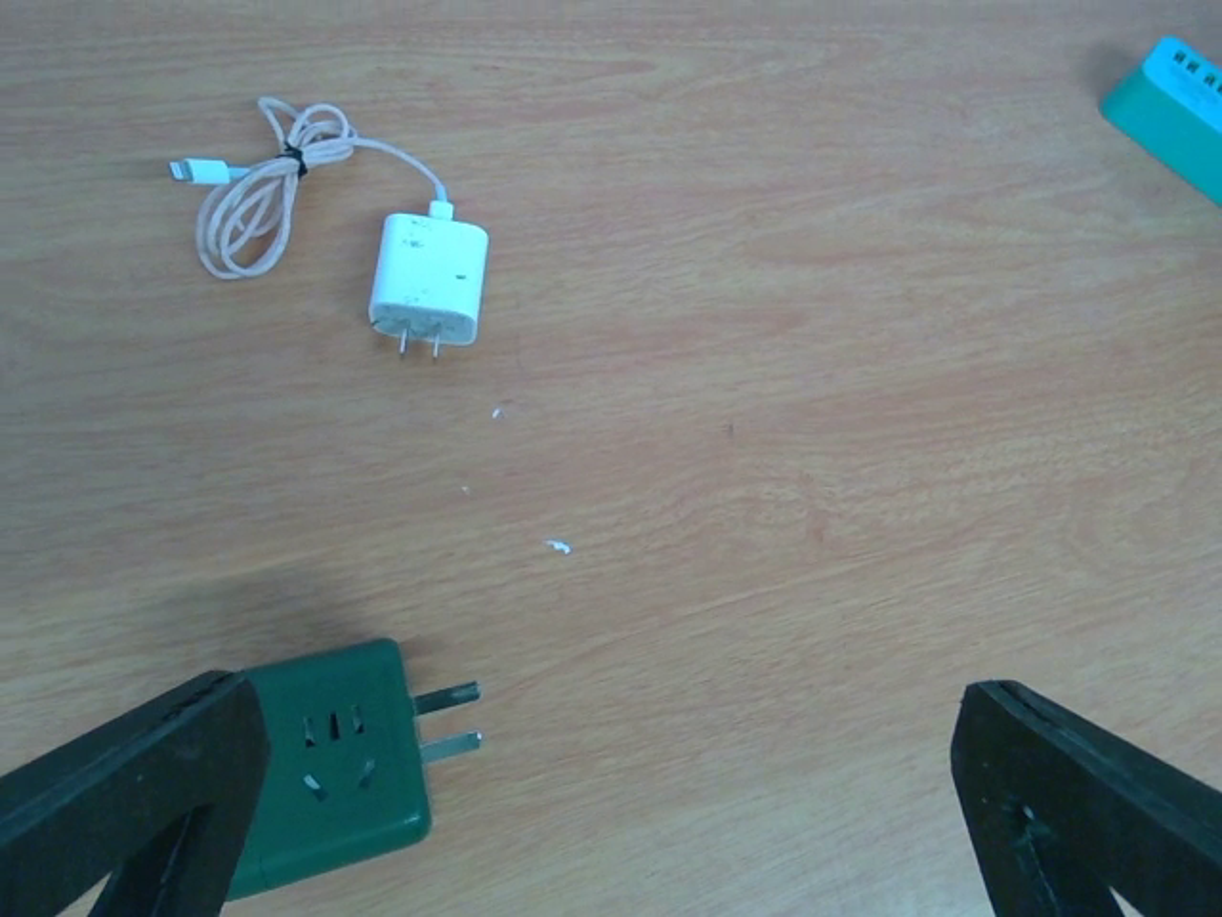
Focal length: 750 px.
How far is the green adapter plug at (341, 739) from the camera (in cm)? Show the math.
Physical size ≈ 5.5 cm
Edge pixels: (322, 654), (368, 857)
Apparent size = √((368 - 322)² + (857 - 654)²) = 208 px
Depth = focal length × physical size / apparent size = 750 × 5.5 / 208 = 19.8 cm
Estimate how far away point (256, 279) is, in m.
0.305
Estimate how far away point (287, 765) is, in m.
0.198
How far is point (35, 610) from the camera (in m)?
0.248
